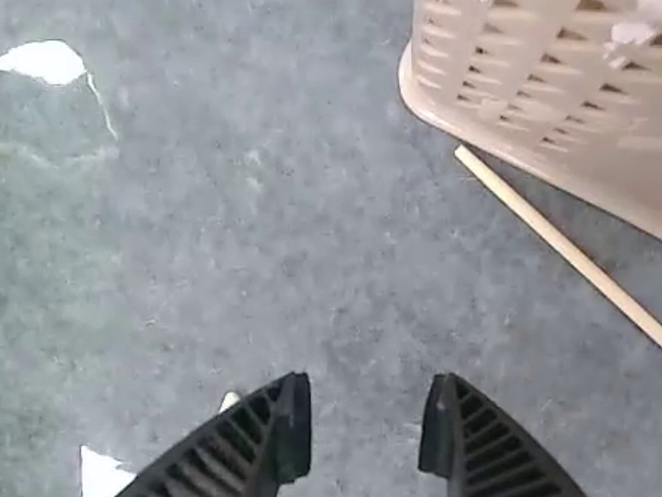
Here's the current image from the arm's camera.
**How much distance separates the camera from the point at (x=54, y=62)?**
Roughly 27.0 centimeters.

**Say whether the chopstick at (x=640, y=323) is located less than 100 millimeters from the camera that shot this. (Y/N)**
N

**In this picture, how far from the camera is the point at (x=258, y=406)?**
Its depth is about 12.2 centimeters.

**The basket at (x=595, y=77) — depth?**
The camera is 15.5 centimeters from the basket at (x=595, y=77).

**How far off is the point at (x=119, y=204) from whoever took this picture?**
About 26.5 centimeters.

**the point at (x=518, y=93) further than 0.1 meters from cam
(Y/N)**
Y

